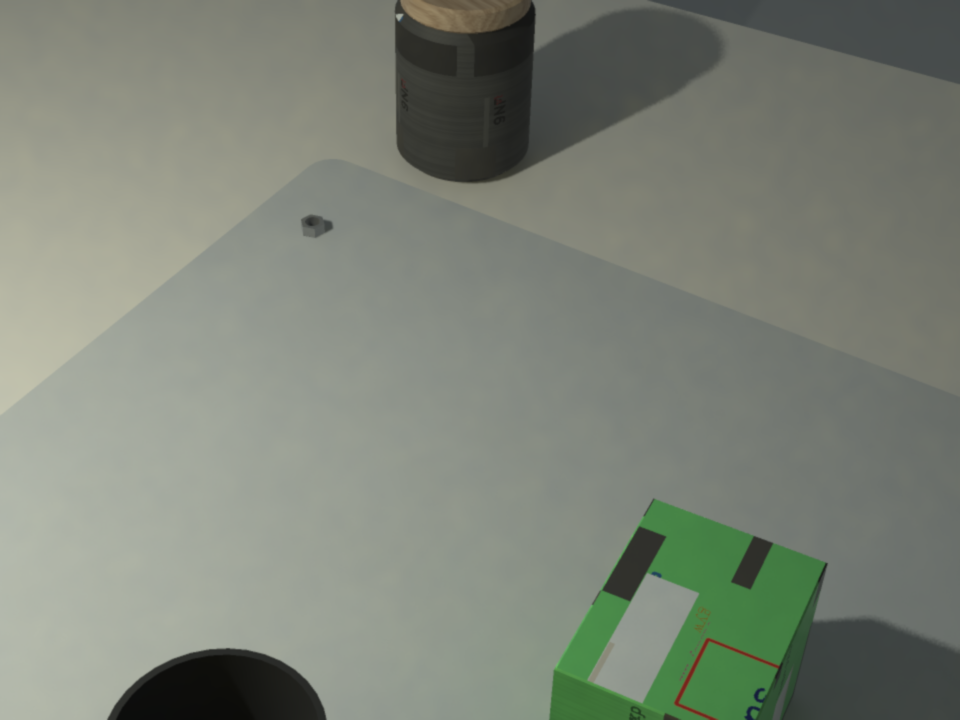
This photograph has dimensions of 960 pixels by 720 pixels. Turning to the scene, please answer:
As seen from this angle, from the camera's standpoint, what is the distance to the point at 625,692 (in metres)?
0.576

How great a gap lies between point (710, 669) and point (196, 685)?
0.195 metres

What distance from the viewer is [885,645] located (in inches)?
27.84

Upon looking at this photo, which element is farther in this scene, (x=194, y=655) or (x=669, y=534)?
(x=669, y=534)

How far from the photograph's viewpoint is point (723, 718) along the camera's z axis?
1.865 feet

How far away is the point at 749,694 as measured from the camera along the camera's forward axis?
0.577 meters

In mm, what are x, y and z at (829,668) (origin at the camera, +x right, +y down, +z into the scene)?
(155, 137, 697)

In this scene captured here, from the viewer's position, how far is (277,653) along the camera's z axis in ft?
2.281

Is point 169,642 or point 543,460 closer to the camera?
point 169,642

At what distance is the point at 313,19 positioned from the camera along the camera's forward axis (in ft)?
3.648

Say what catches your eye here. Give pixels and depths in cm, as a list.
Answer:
- nut [312, 226]: 91.8 cm

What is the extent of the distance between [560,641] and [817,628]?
118mm

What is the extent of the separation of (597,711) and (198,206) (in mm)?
471

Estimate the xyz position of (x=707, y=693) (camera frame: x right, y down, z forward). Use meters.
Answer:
(0.084, 0.123, 0.577)

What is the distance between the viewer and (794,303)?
2.914 ft

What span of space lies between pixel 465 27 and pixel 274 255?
170mm

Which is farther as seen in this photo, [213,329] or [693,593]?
[213,329]

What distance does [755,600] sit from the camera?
610mm
